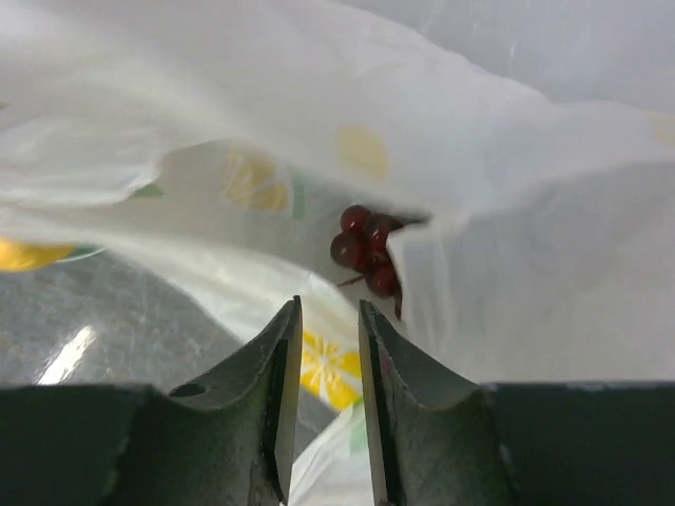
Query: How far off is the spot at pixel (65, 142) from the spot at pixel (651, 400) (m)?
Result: approx. 0.324 m
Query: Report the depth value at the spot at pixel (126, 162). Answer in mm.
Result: approx. 278 mm
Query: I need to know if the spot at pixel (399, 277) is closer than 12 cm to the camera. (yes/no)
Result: no
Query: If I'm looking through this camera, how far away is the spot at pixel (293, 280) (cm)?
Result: approx. 22.2 cm
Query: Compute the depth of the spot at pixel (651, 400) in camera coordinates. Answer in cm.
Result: approx. 3.3 cm
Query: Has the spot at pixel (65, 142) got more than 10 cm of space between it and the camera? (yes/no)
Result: yes
